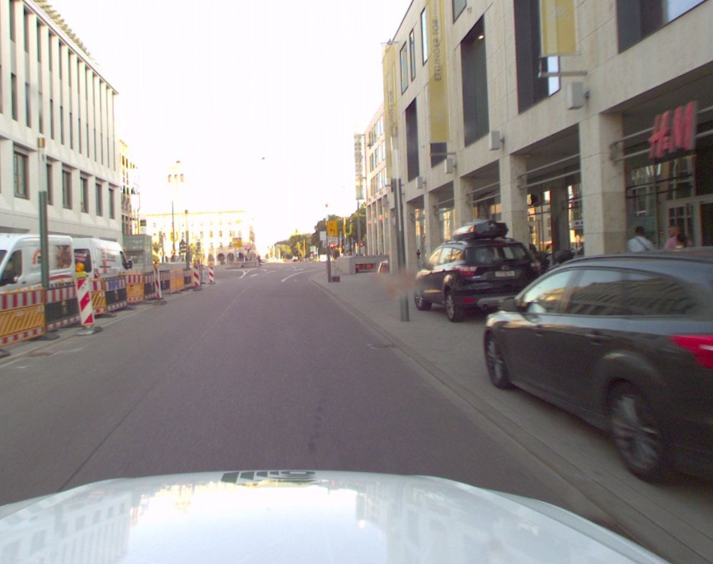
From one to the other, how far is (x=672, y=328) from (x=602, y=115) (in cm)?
1079

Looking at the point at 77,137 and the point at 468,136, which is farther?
the point at 77,137

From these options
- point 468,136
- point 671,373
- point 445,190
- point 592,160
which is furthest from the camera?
point 445,190

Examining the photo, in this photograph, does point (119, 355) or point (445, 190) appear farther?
point (445, 190)

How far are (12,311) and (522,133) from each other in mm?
14207

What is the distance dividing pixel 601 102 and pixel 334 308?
8.72 meters

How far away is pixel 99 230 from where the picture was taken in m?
31.7

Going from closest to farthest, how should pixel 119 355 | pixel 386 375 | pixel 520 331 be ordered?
pixel 520 331
pixel 386 375
pixel 119 355

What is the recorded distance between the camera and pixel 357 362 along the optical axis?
345 inches

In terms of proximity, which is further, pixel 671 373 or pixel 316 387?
pixel 316 387

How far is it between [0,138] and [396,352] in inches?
755

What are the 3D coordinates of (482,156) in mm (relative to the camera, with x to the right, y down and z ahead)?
(4147, -4292, 20650)

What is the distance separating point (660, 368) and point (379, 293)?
61.7 ft

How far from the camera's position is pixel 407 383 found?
7.44 metres

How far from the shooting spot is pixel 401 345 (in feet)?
33.5

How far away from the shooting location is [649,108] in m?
13.1

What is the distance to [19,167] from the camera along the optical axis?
22485 millimetres

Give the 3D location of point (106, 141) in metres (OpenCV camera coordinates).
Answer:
(-15.70, -8.62, 33.32)

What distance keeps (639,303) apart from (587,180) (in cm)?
1061

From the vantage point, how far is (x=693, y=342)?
3.72 m

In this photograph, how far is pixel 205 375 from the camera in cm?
755

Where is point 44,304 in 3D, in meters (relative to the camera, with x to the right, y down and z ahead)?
(-6.48, 0.49, 10.99)

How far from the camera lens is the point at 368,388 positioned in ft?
23.2
